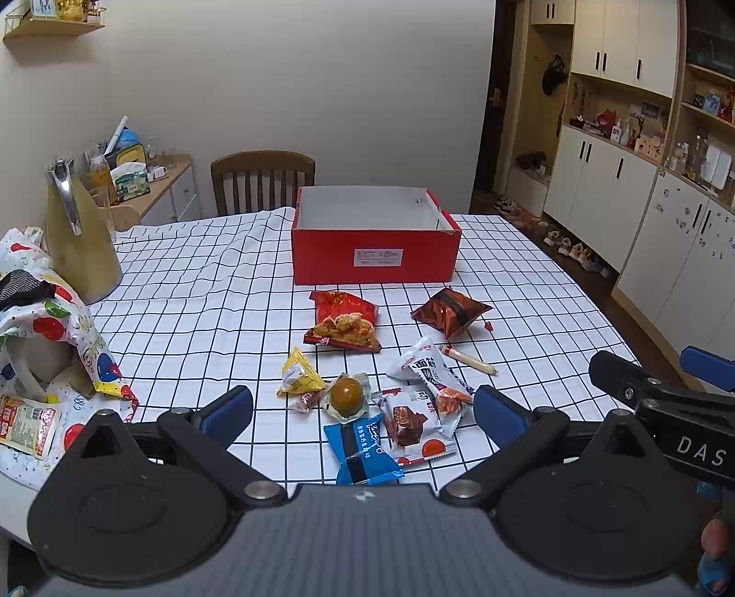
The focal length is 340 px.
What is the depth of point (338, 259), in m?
0.56
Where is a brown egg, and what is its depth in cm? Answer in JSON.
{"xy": [345, 394], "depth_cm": 37.7}
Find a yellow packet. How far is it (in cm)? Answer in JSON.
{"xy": [299, 376], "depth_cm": 38.5}
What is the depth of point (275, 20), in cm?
93.7
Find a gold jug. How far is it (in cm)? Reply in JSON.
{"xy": [77, 237], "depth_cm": 43.4}
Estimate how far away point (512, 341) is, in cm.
49.7
